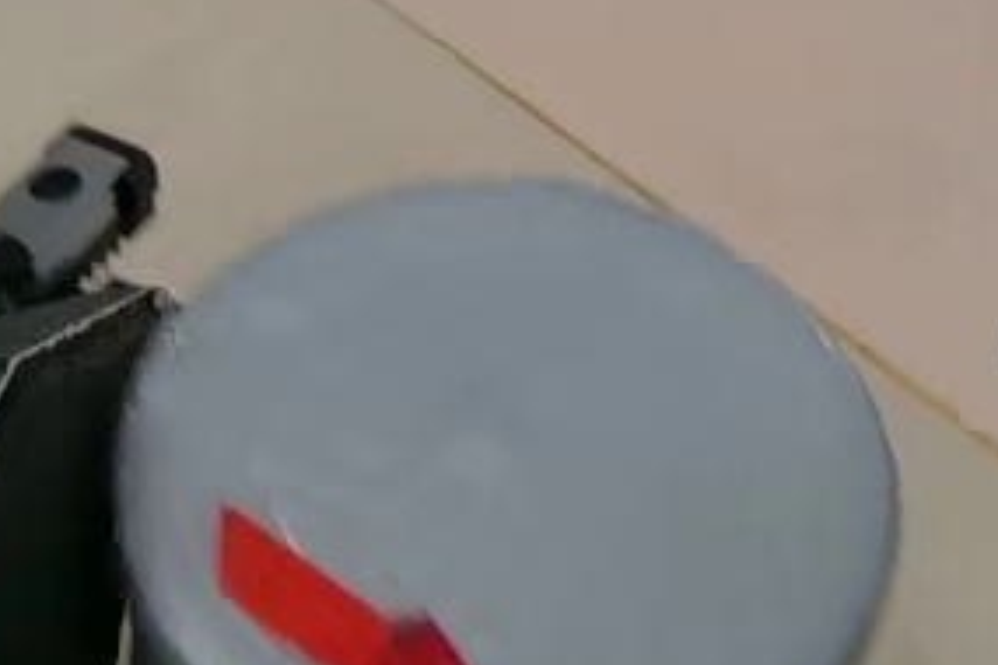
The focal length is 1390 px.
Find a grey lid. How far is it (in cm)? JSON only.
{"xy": [537, 418], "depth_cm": 8.9}
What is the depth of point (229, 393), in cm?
9.0
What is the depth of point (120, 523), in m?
0.08
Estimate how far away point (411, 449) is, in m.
0.09
